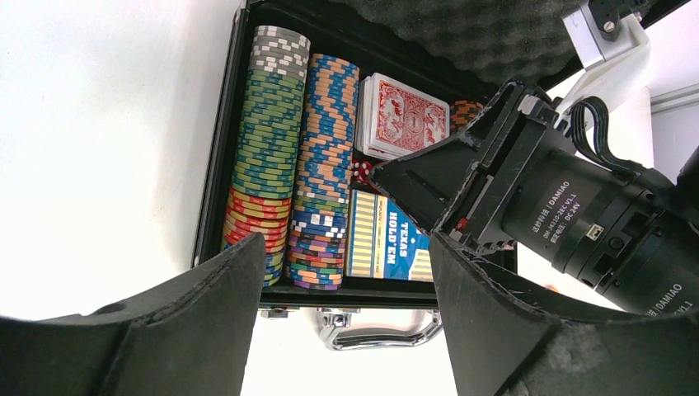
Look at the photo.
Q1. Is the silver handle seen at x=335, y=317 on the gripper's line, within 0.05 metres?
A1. no

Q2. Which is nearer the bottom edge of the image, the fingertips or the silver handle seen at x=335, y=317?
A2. the silver handle seen at x=335, y=317

